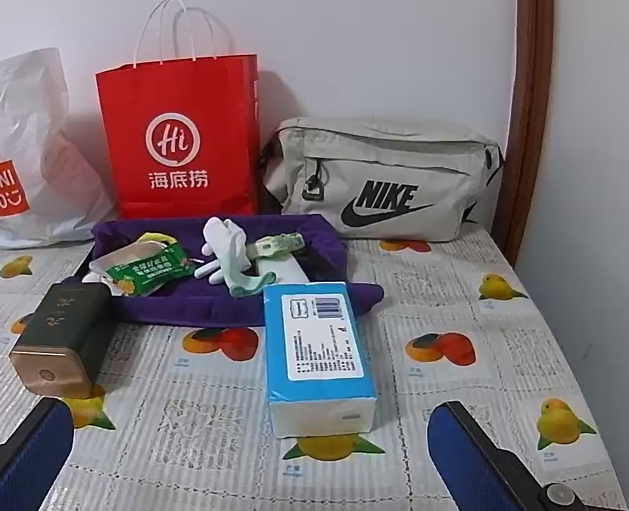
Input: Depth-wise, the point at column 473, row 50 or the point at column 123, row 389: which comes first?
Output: the point at column 123, row 389
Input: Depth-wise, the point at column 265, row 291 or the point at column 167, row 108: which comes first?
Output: the point at column 265, row 291
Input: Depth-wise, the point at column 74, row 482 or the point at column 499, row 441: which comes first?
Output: the point at column 74, row 482
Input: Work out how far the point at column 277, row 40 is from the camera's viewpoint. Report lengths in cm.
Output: 63.9 centimetres
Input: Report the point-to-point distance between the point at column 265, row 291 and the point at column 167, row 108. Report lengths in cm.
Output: 32.8 centimetres
